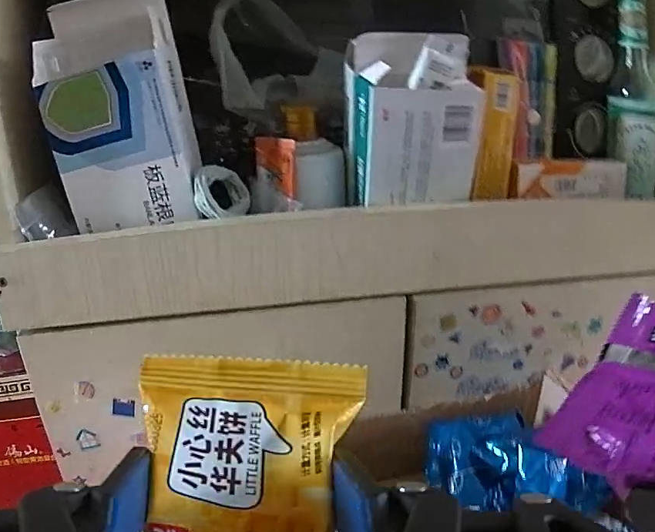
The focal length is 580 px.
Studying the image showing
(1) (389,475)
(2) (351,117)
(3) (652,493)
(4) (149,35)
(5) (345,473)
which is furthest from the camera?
(1) (389,475)

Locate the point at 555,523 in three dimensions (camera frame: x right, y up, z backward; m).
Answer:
(0.041, -0.042, -0.086)

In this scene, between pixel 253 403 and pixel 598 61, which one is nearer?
pixel 253 403

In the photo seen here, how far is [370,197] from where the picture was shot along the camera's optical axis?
0.366 metres

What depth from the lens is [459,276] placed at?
0.382 m

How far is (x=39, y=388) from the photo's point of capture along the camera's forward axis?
14.01 inches

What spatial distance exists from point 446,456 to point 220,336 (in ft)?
0.569

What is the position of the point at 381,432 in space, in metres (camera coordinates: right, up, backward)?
(0.041, -0.119, -0.404)

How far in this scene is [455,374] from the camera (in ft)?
1.343

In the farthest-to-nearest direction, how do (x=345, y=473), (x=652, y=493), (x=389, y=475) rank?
(x=389, y=475)
(x=652, y=493)
(x=345, y=473)

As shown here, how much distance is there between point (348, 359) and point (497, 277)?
11.8 cm

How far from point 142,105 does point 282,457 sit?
0.258m

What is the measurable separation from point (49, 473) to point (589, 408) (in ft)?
1.992

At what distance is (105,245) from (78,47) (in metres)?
0.128

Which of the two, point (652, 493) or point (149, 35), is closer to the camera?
point (652, 493)

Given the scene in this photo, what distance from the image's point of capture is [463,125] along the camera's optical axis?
1.132ft

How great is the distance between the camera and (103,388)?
14.33 inches

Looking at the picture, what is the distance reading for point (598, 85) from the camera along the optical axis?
1.447 feet

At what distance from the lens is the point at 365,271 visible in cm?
36.8

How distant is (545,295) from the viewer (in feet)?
1.317

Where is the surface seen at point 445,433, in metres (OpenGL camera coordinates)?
(0.085, -0.114, -0.385)

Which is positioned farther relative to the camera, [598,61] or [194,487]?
[598,61]

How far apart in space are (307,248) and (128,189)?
119mm
